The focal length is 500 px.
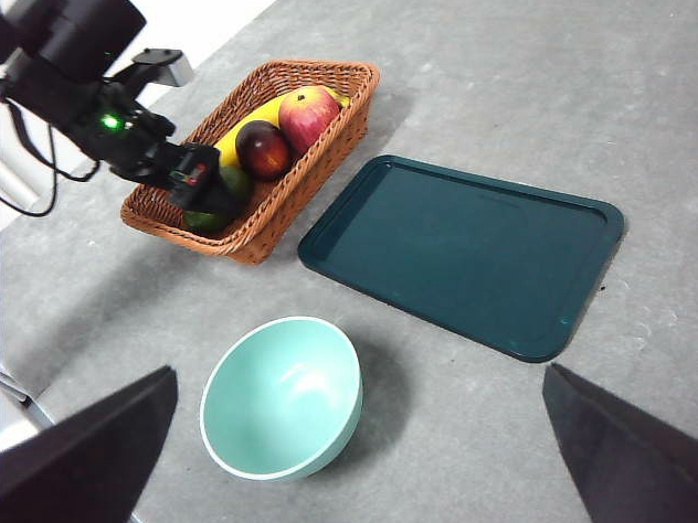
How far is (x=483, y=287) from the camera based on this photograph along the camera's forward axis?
0.41 m

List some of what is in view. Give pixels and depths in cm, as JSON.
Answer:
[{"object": "dark teal tray", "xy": [467, 253], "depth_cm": 43.8}, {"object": "red-orange fruit", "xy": [308, 111], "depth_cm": 53.4}]

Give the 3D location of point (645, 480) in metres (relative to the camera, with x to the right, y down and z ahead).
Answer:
(0.050, 0.037, 0.084)

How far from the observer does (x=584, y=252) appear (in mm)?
401

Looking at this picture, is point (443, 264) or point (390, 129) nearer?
point (443, 264)

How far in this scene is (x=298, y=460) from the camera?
0.36 m

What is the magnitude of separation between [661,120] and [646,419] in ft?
1.56

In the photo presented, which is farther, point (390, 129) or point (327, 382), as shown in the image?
point (390, 129)

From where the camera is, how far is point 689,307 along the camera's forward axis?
1.153 feet

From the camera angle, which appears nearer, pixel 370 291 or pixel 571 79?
pixel 370 291

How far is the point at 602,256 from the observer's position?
39.0cm

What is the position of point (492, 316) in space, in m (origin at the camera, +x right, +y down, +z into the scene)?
(0.113, 0.043, 0.392)

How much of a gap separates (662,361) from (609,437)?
29.4 centimetres

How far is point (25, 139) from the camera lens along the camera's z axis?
450mm

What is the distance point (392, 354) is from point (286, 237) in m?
0.19

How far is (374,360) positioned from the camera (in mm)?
407

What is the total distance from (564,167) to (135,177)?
396 millimetres

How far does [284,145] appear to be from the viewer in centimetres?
55.1
